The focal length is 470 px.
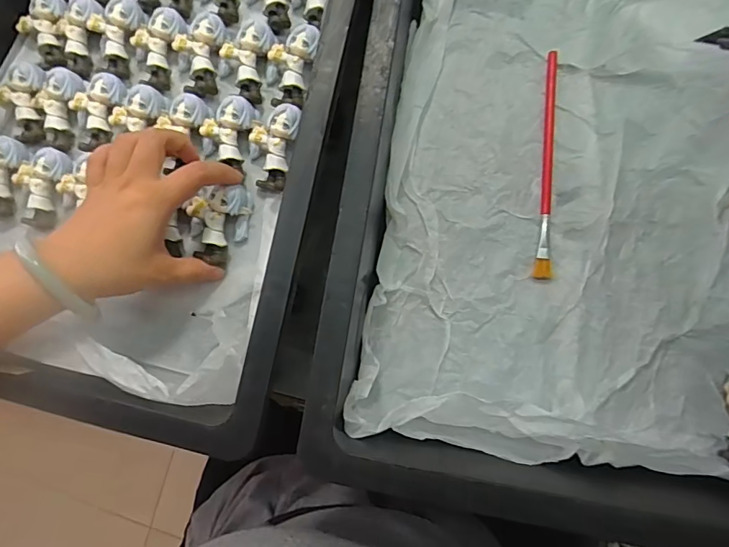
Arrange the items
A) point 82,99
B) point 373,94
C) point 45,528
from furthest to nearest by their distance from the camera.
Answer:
point 45,528, point 82,99, point 373,94

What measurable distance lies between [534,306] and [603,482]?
0.11 m

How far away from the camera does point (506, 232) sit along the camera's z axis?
339 millimetres

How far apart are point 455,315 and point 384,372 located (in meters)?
0.06

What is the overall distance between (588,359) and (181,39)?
0.37 meters

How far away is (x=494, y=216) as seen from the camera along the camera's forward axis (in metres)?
0.34

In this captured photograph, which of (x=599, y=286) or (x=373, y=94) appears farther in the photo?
(x=599, y=286)

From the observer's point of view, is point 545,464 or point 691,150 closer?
point 545,464

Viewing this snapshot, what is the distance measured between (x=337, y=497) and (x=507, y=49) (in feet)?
1.22

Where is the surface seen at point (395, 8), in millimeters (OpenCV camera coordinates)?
(18, -155, 278)

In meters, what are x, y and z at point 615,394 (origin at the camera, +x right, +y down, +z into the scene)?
(0.162, 0.079, 0.317)

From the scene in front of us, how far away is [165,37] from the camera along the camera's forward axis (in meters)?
0.35

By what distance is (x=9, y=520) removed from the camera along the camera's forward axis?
1.01 meters

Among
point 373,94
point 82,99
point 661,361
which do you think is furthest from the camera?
point 82,99

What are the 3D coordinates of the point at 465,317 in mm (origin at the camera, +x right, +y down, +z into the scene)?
(70, 31, 333)

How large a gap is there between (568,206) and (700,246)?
8.7 cm

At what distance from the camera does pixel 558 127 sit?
0.35 m

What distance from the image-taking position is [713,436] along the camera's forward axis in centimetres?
30.8

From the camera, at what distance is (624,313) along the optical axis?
0.32 m

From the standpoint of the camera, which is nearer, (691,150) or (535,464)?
(535,464)

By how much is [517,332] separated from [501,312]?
1.7 centimetres

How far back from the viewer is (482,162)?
346 mm

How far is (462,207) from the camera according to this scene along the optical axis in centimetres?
34.3
